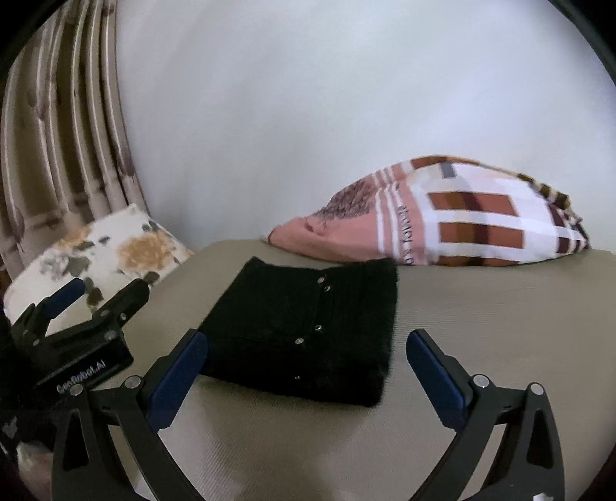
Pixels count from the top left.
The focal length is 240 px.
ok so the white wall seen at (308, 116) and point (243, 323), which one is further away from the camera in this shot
the white wall seen at (308, 116)
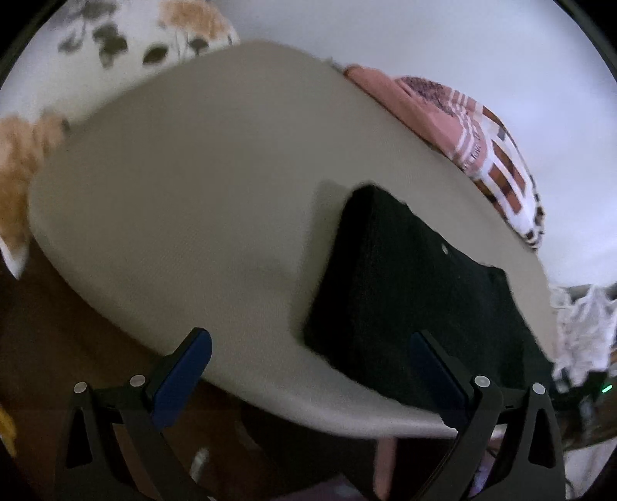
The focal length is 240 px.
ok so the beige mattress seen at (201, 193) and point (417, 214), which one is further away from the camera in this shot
point (417, 214)
